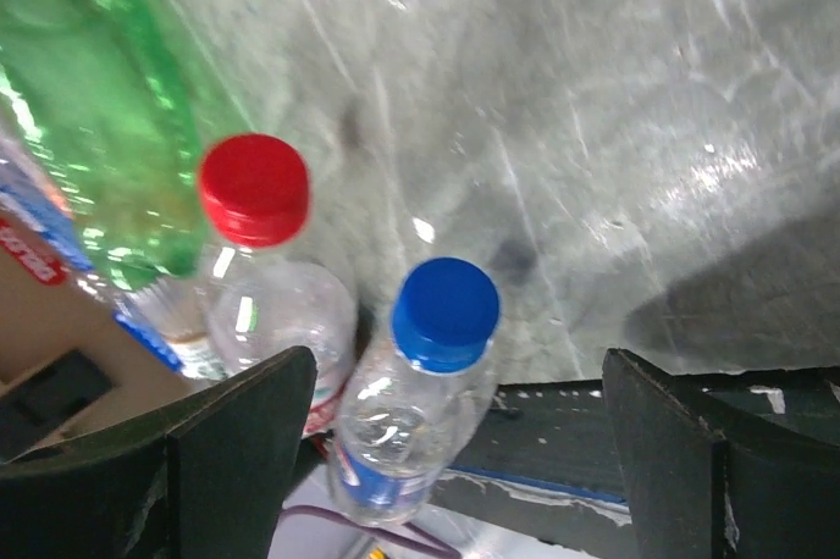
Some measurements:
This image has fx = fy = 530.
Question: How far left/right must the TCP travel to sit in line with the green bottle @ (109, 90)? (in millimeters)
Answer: Left by 127 millimeters.

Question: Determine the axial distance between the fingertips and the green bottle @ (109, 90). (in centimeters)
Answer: 9.3 centimeters.

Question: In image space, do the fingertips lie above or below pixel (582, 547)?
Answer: Above.

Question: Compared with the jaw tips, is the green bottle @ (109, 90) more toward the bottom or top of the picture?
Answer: Top.

